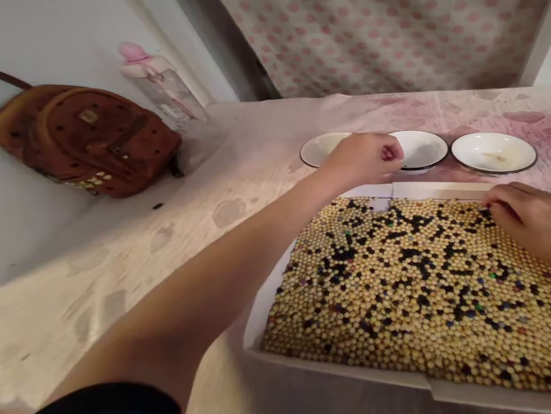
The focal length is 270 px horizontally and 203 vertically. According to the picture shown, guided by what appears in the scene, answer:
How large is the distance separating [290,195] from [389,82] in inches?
24.60

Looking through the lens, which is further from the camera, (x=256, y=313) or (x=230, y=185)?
(x=230, y=185)

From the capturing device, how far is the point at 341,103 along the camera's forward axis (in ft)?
1.867

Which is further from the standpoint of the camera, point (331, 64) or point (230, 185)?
point (331, 64)

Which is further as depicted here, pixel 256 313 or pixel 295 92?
pixel 295 92

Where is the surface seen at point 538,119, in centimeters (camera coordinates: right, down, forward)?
(45.7, -19.4, 35.5)

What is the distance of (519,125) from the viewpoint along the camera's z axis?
0.362m

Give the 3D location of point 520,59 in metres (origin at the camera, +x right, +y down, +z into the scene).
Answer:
(0.564, -0.450, 0.445)

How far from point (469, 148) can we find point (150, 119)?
1.770ft

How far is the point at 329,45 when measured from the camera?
1.902ft

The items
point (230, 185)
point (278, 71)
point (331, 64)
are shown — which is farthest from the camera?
point (278, 71)

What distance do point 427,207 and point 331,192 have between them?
14.1 centimetres

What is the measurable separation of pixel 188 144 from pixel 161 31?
33.5 cm

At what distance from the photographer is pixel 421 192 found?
339 millimetres

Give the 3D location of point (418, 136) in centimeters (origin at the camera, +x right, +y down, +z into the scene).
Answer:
(21.8, -14.0, 37.0)

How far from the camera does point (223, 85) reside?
0.719m

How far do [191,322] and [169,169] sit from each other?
0.396 m

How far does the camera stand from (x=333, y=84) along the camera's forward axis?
0.697 meters

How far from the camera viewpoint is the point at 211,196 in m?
0.493

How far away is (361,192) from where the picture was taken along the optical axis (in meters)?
0.375

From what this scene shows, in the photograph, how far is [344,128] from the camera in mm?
504

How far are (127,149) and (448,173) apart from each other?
50.6cm

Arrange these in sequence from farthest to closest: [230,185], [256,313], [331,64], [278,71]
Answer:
[278,71]
[331,64]
[230,185]
[256,313]
